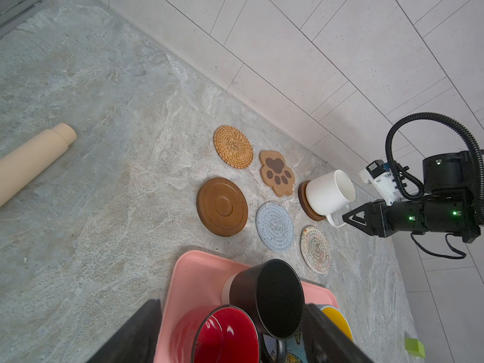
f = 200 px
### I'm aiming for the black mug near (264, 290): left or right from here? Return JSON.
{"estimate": "right"}

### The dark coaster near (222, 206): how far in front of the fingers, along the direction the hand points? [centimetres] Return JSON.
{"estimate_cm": 27.8}

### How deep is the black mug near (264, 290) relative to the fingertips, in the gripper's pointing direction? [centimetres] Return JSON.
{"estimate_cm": 16.3}

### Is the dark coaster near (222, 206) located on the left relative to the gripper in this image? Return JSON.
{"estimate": true}

